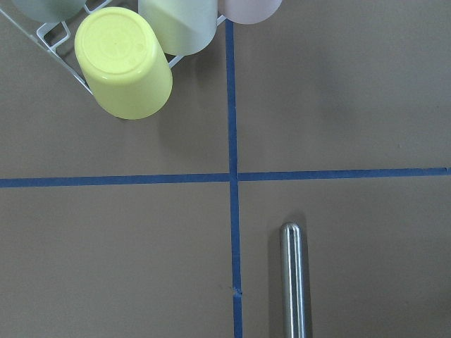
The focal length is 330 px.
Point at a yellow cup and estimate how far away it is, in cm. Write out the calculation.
Position in the image: (121, 58)
Opposite edges: (87, 80), (160, 45)
Span in the image = √((160 − 87)² + (80 − 45)²) = 81 px
True span ≈ 6.0 cm
Depth = focal length × true span / span in the image = 330 × 6.0 / 81 = 24.4 cm
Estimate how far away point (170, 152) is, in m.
0.386
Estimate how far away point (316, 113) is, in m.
0.399
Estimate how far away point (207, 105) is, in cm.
39.1
